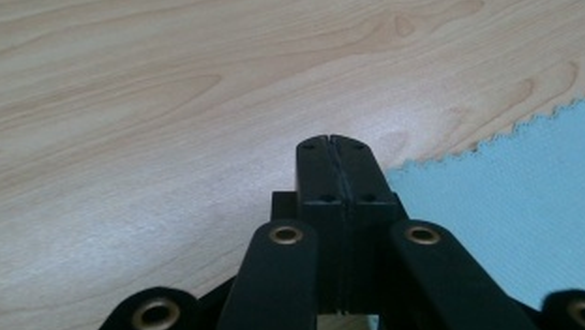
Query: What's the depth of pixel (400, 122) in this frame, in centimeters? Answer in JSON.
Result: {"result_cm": 19}
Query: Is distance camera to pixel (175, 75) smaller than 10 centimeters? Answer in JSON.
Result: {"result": false}
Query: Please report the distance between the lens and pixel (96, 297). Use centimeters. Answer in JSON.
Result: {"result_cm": 15}
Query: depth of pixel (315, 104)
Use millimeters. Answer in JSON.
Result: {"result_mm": 193}
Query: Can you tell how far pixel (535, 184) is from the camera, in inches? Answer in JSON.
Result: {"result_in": 7}
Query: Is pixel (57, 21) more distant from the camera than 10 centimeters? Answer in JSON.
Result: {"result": true}
